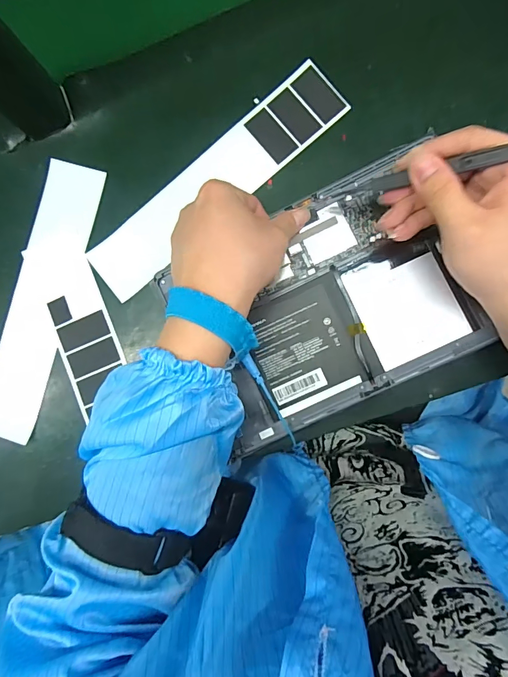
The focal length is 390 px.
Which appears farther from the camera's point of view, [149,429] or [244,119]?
[244,119]

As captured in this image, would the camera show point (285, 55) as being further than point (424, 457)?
Yes

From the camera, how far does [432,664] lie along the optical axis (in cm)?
16.4

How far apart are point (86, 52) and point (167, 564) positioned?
0.473m

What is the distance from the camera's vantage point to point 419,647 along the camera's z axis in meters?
0.174

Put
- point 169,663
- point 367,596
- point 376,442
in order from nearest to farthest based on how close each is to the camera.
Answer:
1. point 169,663
2. point 367,596
3. point 376,442

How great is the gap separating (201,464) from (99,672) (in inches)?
4.45

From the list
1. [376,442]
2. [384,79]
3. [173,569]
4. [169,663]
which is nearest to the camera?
[169,663]

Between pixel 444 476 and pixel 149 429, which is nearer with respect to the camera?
pixel 149 429

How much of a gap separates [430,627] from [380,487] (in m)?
0.128

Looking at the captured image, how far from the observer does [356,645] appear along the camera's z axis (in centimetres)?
16.9

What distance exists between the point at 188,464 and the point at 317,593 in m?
0.099

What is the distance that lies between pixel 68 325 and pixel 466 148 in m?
0.348

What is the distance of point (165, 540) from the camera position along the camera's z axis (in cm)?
24.1

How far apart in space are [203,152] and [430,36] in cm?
21.8

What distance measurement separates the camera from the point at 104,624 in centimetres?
22.2

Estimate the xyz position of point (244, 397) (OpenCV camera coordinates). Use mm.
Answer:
(-7, 49, 322)

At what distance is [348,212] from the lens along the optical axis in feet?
1.037

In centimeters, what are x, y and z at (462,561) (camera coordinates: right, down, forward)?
(11.4, 12.2, 21.3)

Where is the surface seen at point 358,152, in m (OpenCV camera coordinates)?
(0.090, -0.161, 0.335)

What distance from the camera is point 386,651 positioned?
0.174m

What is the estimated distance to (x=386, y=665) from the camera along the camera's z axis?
0.169 metres

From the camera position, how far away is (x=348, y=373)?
0.311 metres
